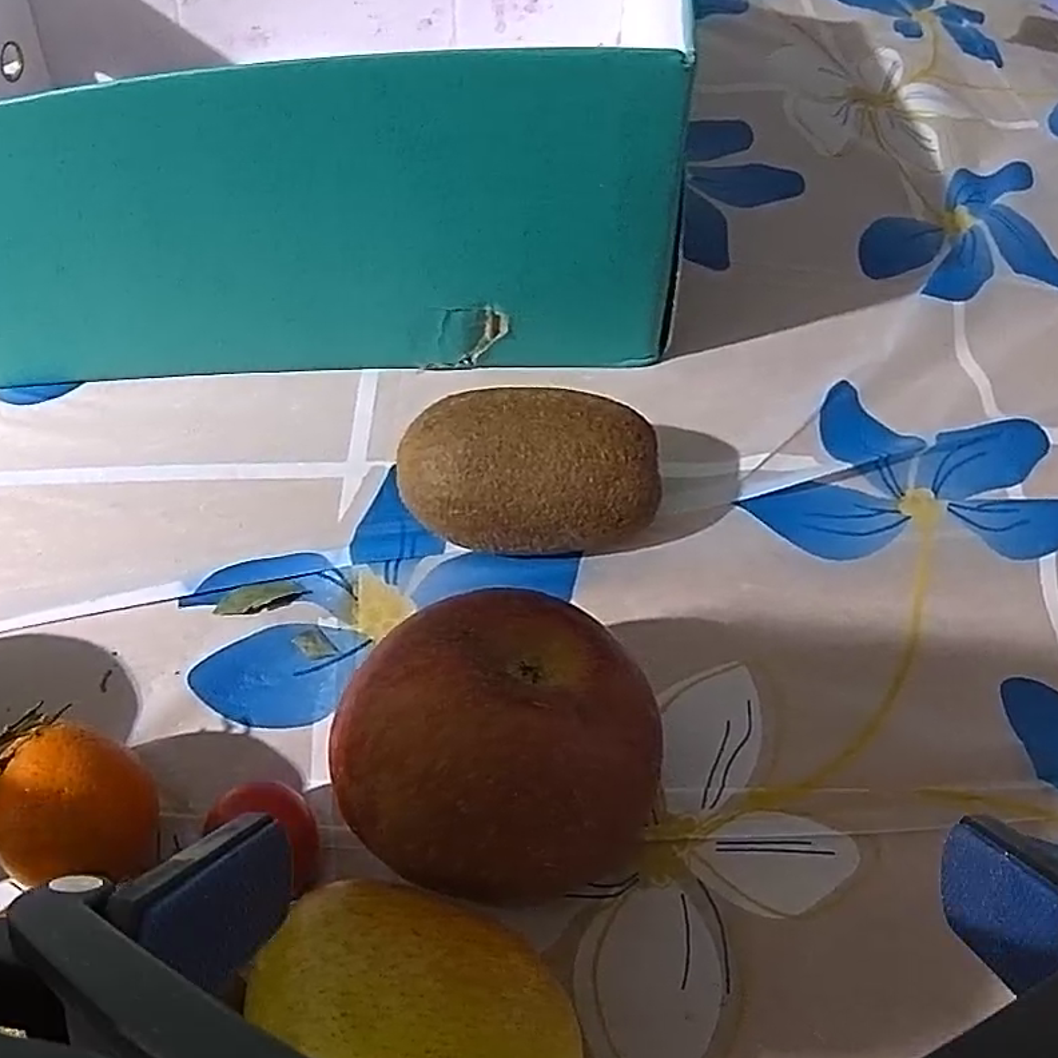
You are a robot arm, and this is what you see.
What is the maximum extent of the kiwi at x=500, y=466? Tell me briefly. around 0.066 m
Quick check: width of the kiwi at x=500, y=466? Tell me briefly. 0.042 m
Looking at the red apple at x=500, y=726, how wide is it? Answer in a sentence. My estimate is 0.066 m.
Depth estimate for the red apple at x=500, y=726, please. Tell me briefly. 0.180 m.
Along the viewing direction, how far away is the teal box? Tell me briefly. 0.213 m or so.
How far from the camera would you say the kiwi at x=500, y=466 is? Answer in a sentence. The camera is 0.240 m from the kiwi at x=500, y=466.
